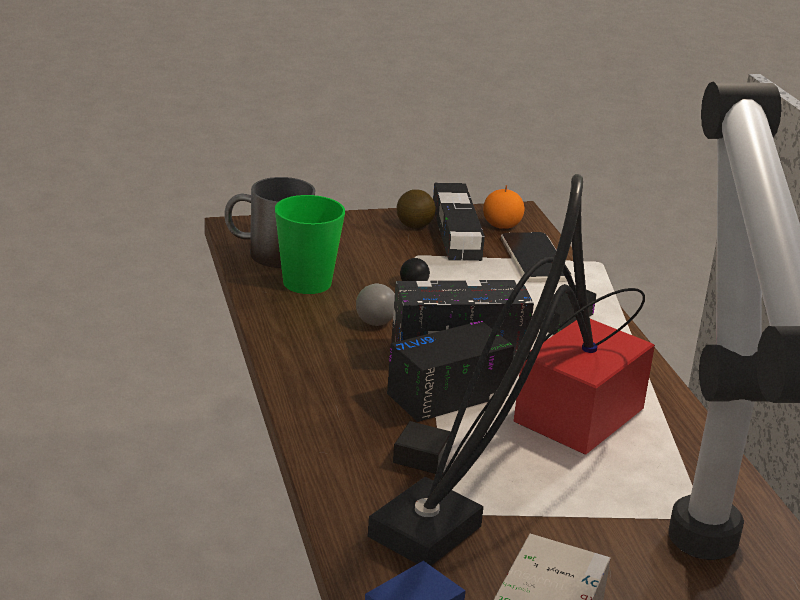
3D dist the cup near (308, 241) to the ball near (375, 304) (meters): 0.13
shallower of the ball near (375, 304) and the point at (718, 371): point at (718, 371)
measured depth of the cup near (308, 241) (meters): 1.75
